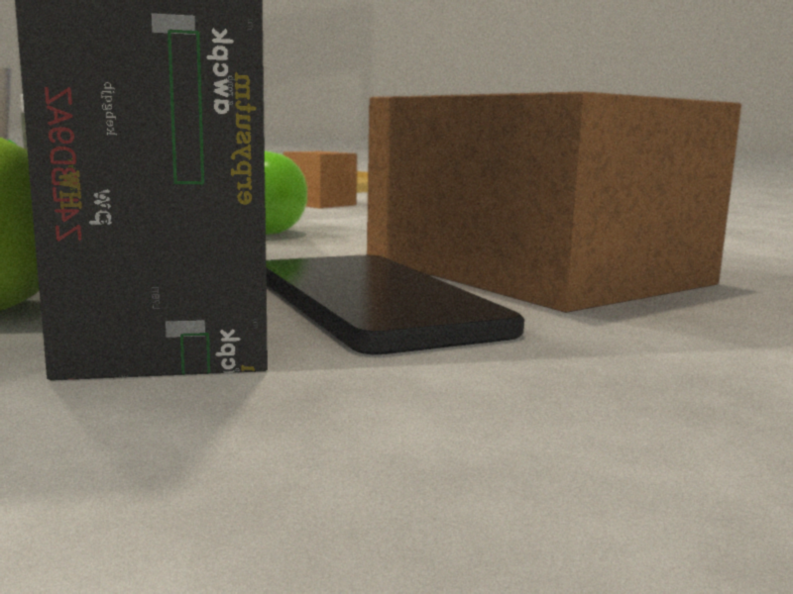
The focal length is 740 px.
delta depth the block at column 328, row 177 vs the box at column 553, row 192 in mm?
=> 356
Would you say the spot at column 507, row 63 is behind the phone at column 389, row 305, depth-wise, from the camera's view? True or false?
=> true
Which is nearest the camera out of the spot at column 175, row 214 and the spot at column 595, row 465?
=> spot at column 595, row 465
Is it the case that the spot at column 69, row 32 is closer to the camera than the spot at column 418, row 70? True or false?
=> true
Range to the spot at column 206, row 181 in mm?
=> 210
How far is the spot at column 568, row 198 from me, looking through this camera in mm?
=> 301
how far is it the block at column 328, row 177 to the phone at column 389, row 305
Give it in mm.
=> 403
